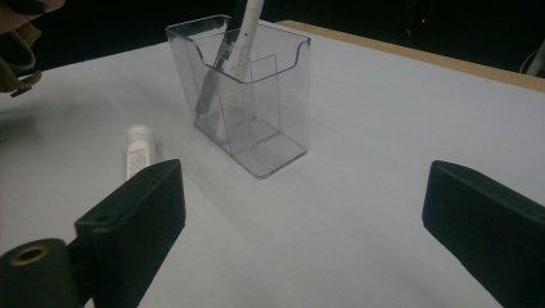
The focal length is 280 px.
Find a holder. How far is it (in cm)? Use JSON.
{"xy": [270, 96], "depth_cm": 19.6}
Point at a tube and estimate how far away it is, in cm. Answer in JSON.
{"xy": [138, 150], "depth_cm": 23.6}
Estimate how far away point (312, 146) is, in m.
0.266
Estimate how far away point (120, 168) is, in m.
0.254
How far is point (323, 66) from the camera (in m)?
0.412
